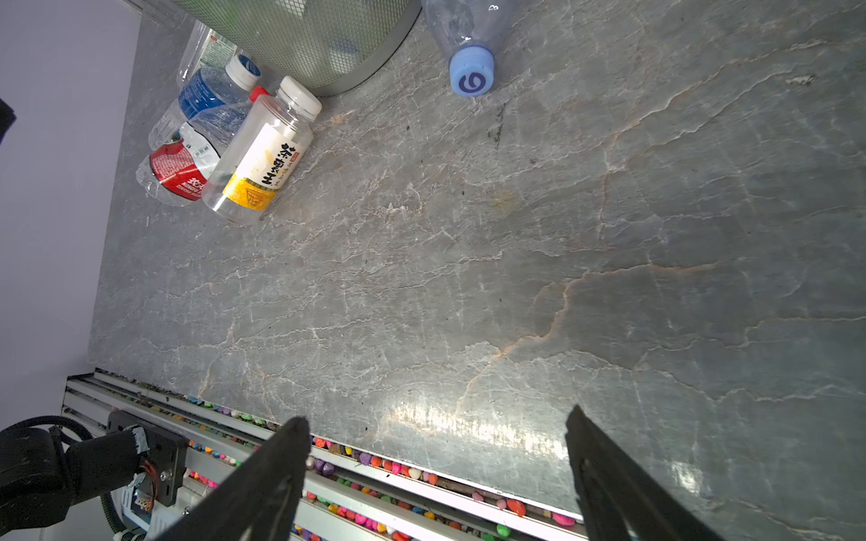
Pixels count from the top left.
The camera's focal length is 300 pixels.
If you nudge a selection box from the blue-labelled bottle at 467,25 to the yellow-labelled bottle at 269,145 on this image using arrow keys, do you press right or left?
left
Using screen coordinates where y increases downward, is the dy needed to move a cursor from the yellow-labelled bottle at 269,145 to the blue-labelled bottle at 467,25 negative or positive?
negative
For someone standing behind the camera and facing the same way, is the blue-labelled bottle at 467,25 to their right or left of the yellow-labelled bottle at 269,145?
right
